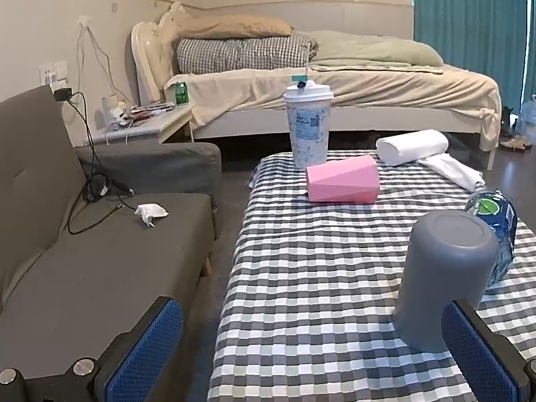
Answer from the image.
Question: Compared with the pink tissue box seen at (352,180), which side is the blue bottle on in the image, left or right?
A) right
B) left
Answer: A

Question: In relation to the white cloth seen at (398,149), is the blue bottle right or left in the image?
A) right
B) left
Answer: A

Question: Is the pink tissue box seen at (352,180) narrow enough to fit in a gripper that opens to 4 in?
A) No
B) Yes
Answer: B

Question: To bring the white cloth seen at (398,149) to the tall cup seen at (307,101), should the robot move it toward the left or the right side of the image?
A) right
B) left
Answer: B

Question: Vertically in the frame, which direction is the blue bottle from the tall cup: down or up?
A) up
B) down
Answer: B

